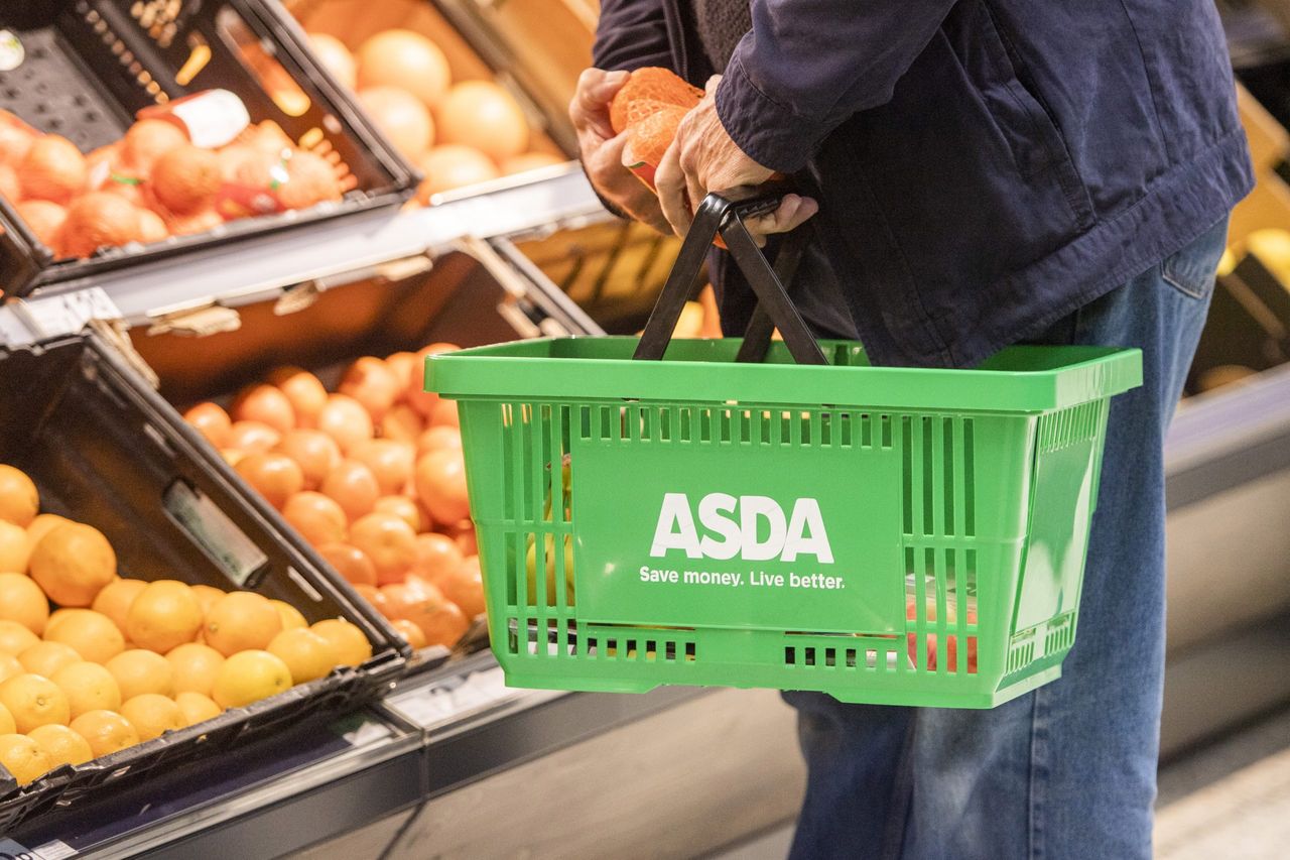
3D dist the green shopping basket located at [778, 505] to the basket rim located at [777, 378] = 0.09 m
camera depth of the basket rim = 1.42 m
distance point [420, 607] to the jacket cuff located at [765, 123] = 0.80 m
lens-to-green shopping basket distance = 1.47 m
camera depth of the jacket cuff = 1.45 m
